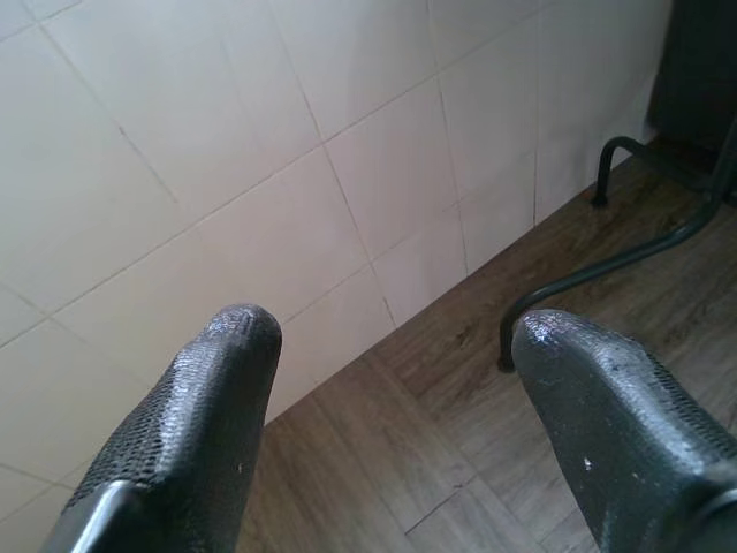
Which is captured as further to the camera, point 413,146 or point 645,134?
point 645,134

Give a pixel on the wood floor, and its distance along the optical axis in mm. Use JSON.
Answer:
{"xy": [461, 462], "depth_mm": 756}

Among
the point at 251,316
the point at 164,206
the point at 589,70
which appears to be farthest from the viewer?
the point at 589,70

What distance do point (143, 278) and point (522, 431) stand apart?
1.995 ft

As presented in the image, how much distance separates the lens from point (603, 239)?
0.928 metres

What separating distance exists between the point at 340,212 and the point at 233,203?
167 mm

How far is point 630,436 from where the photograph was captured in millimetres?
64

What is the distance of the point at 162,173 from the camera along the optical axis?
0.508m

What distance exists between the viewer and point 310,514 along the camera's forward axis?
0.765 metres

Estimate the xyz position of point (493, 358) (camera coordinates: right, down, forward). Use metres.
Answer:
(0.221, 0.149, 0.847)

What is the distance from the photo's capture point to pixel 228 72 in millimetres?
484

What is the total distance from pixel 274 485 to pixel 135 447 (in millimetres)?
836

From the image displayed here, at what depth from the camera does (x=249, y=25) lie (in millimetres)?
470

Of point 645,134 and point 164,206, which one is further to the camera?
point 645,134

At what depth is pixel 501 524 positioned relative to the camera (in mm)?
687

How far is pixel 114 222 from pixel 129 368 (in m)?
0.226

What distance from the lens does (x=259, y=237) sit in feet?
2.060

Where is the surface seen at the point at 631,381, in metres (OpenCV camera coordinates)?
(0.037, 0.015, 0.067)
